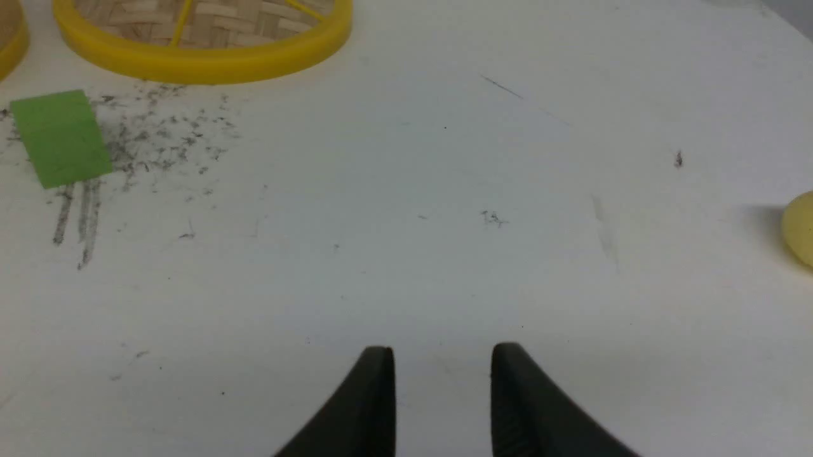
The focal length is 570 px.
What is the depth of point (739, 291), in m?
0.276
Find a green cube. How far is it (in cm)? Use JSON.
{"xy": [60, 136], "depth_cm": 25.8}
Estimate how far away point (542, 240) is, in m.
0.286
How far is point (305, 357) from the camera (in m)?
0.226
